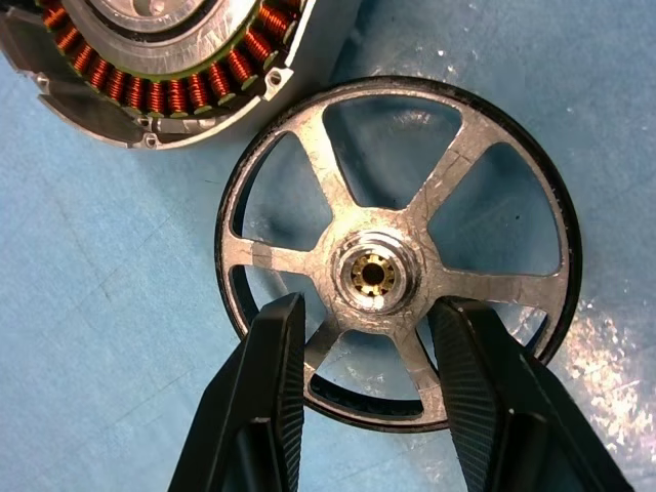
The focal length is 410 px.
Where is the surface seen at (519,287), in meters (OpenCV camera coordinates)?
(0.046, 0.009, 0.099)

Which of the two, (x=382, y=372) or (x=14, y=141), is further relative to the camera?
(x=14, y=141)

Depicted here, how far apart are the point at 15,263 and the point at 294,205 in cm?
13.8

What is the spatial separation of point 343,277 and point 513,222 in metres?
0.044

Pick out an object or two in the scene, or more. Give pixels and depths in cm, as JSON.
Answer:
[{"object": "spoked rotor", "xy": [399, 252], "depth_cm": 9.8}]

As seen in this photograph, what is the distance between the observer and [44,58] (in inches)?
4.20

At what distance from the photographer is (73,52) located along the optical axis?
0.104 m

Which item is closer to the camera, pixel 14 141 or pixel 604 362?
pixel 604 362

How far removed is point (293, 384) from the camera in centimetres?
7.8

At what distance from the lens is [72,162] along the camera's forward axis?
146 mm

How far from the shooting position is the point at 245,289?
131 mm

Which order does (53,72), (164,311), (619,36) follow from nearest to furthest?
(619,36), (53,72), (164,311)

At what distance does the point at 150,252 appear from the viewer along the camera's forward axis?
5.69 inches

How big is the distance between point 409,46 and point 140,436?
18.1cm

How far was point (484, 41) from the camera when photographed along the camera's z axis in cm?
9.3

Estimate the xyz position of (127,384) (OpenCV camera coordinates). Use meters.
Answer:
(-0.084, 0.056, 0.166)

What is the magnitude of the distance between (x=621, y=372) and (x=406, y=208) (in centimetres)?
7.2

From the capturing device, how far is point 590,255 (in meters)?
0.098
